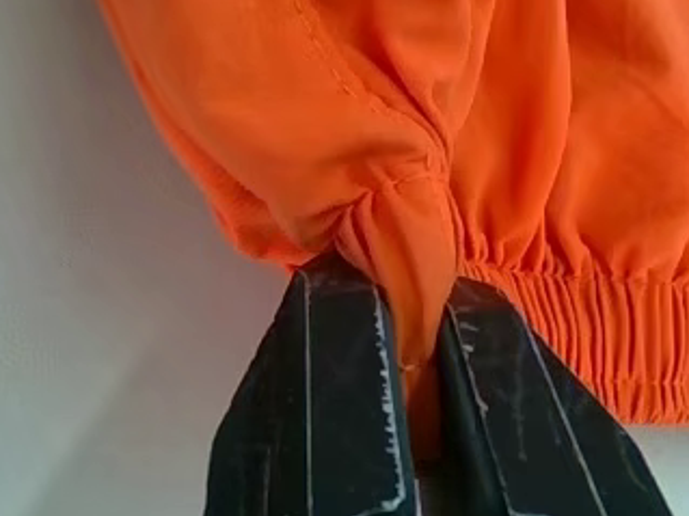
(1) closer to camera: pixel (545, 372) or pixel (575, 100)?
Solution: pixel (545, 372)
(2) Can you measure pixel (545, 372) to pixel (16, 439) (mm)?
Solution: 78
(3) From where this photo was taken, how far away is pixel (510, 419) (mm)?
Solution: 68
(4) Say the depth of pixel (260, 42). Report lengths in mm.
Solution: 88
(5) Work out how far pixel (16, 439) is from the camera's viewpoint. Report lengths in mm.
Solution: 117
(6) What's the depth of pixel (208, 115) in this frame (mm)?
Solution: 87
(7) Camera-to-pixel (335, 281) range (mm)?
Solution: 80
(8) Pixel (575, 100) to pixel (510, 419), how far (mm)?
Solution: 65
